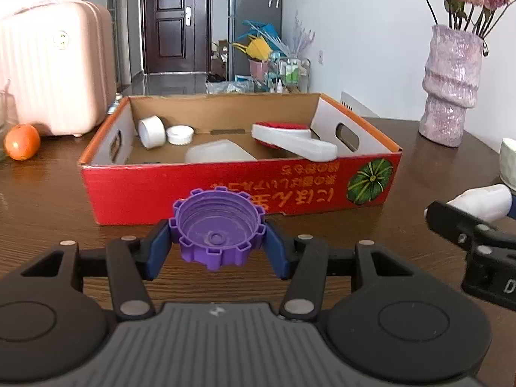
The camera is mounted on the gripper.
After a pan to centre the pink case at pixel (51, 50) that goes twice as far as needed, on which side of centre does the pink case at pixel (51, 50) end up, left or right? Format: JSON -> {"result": "right"}
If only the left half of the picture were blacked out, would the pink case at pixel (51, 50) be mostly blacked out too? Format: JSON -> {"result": "yes"}
